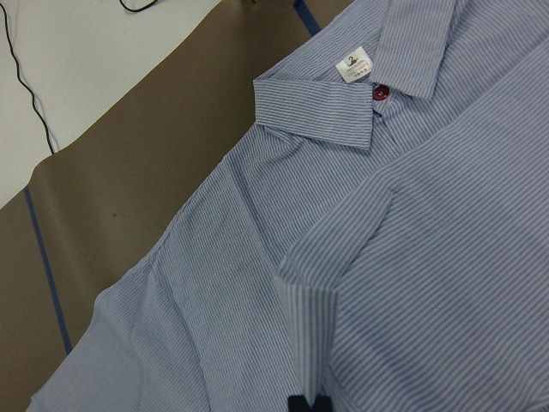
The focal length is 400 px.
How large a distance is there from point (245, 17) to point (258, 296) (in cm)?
26.6

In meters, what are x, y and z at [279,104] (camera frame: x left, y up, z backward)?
(-0.003, 0.088, -0.349)

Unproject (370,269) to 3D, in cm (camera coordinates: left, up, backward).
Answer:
(-6.3, -4.3, -26.5)

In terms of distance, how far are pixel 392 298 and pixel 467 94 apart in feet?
0.514

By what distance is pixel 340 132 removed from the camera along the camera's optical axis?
32.4cm

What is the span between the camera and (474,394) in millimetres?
233

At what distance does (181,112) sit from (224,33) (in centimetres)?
8.9

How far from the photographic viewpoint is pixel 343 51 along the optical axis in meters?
0.334

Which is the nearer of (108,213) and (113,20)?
(108,213)

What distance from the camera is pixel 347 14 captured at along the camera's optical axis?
0.335 metres

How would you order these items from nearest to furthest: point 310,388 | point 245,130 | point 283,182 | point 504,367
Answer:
point 310,388 < point 504,367 < point 283,182 < point 245,130

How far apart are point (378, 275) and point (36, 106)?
684mm

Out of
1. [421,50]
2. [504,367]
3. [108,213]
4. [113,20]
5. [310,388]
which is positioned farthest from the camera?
[113,20]

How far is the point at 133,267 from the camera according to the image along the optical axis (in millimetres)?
404

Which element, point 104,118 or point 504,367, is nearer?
point 504,367

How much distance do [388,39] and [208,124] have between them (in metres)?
0.180

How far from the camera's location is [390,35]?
31.1 centimetres

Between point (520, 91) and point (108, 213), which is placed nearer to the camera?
point (520, 91)

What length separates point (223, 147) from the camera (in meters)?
0.380

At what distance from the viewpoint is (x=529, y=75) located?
0.881 ft

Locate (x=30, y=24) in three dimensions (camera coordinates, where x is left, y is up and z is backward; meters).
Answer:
(0.456, 0.335, -0.733)

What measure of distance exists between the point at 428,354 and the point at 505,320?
0.170 feet

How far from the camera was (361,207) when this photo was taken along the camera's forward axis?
0.277 meters
